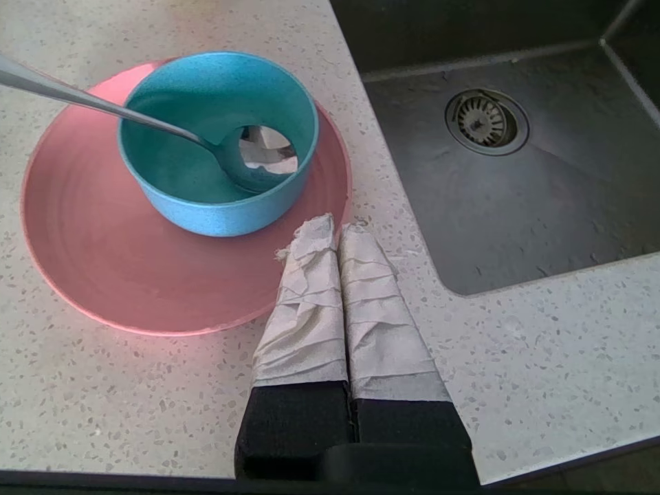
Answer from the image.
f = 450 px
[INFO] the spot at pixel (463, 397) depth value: 27.0 cm
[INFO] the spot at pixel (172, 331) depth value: 22.6 cm
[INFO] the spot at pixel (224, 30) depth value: 37.1 cm
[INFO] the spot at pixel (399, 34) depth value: 62.5 cm
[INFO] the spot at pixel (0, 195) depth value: 28.0 cm
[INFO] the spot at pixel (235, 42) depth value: 36.6 cm
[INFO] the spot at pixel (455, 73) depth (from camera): 69.6 cm
